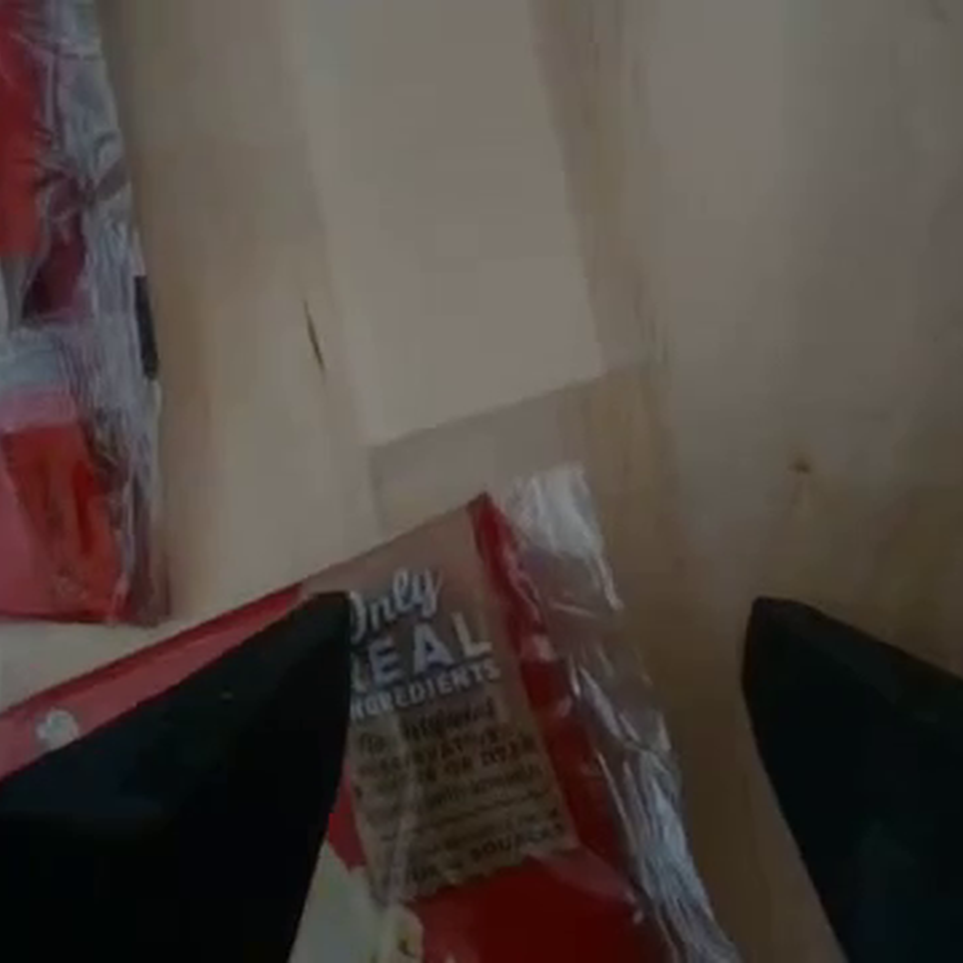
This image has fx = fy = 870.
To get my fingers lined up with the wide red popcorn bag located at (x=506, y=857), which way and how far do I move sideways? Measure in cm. Should be 0.7 centimeters to the left.
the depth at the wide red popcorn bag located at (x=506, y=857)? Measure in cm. Roughly 10.4 centimeters.
